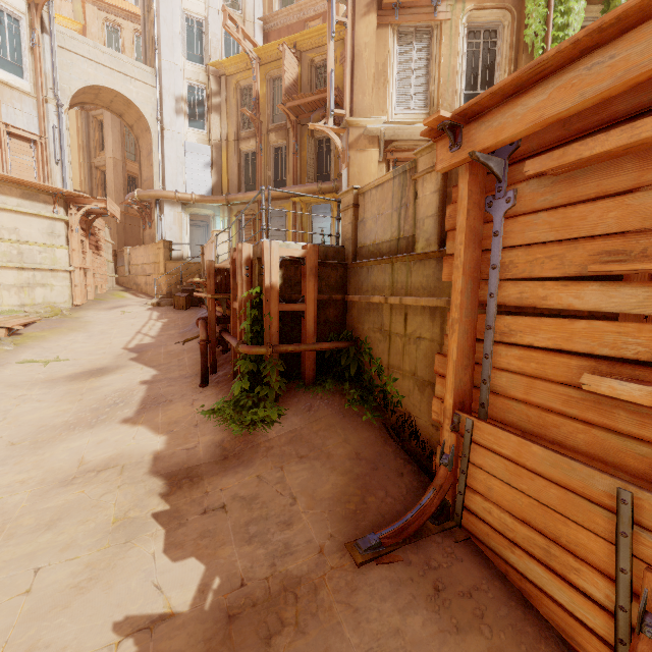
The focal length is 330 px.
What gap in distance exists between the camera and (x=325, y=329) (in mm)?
6734

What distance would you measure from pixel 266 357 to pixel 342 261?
2582 millimetres

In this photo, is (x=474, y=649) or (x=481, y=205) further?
(x=481, y=205)

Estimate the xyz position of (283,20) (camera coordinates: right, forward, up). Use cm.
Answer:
(-270, 2084, 1951)

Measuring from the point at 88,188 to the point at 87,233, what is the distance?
14277 mm

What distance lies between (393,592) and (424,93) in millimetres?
13502

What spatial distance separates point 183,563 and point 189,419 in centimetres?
280

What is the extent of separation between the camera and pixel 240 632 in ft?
8.77

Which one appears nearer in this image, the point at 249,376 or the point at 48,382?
the point at 249,376

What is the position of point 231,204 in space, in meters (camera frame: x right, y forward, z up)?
(-5.88, 20.34, 7.60)

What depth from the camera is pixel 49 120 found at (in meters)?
15.1

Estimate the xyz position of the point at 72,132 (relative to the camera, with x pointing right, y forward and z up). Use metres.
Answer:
(-19.84, 25.55, 15.13)

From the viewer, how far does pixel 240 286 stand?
242 inches

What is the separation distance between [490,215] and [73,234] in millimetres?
17249

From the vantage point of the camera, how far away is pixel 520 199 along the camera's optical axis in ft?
10.9

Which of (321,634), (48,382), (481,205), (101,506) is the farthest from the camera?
(48,382)

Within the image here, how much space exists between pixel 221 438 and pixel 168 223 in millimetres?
18542

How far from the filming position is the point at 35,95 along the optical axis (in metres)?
14.8

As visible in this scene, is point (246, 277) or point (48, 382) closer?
point (246, 277)

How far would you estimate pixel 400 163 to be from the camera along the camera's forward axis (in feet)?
36.7

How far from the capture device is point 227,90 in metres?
20.6

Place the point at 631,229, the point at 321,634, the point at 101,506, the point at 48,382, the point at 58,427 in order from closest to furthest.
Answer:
the point at 631,229, the point at 321,634, the point at 101,506, the point at 58,427, the point at 48,382

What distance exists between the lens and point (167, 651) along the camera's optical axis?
253 centimetres
